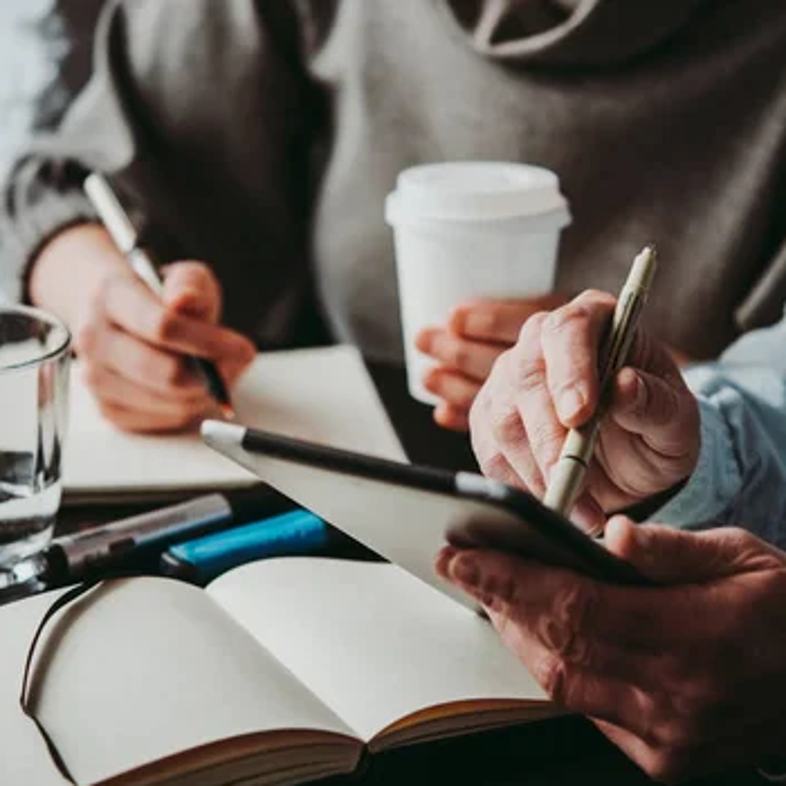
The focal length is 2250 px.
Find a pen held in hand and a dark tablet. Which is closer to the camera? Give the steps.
Pen held in hand: pixel (607, 373), depth ≈ 90.9 cm
Dark tablet: pixel (416, 508), depth ≈ 78.9 cm
Comparison: 78.9 < 90.9
Closer: dark tablet
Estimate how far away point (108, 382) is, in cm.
114.9
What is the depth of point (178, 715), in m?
0.842
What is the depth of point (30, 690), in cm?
86.6
